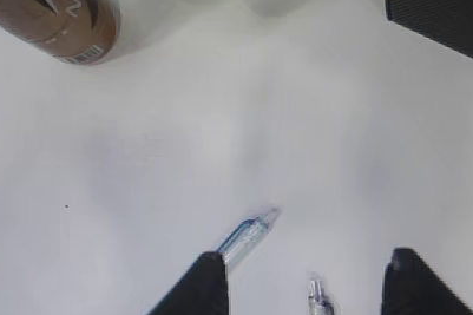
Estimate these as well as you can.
Question: how far do the fingers have to go forward to get to the holder at (453, 11)
A: 47.4 cm B: 23.6 cm
Answer: B

Question: how far do the fingers have to go forward to get to the grey pen at (320, 303)
A: 62.7 cm B: 20.3 cm C: 43.1 cm D: 29.6 cm
Answer: B

Question: For the hand to aim right at the grey pen at (320, 303), up or down according to its camera?
A: up B: down
Answer: B

Question: You're looking through the wrist camera. How would you move to aim straight at the holder at (453, 11)?
A: left by 9.2 cm, up by 0.5 cm B: right by 9.2 cm, up by 0.5 cm
Answer: B

Question: Is the grey pen at (320, 303) right of the gripper or left of it?
A: left B: right
Answer: B

